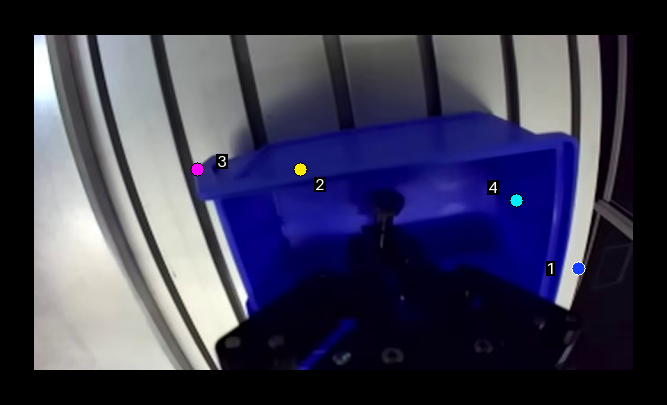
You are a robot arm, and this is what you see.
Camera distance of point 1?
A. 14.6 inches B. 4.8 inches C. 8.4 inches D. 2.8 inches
C. 8.4 inches
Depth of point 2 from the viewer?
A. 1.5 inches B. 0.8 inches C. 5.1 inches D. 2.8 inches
C. 5.1 inches
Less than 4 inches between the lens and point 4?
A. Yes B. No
B. No
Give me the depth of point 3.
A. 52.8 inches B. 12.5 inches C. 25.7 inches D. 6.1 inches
D. 6.1 inches
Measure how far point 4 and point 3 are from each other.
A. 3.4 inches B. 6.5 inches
B. 6.5 inches
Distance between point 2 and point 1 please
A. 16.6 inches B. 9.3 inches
B. 9.3 inches
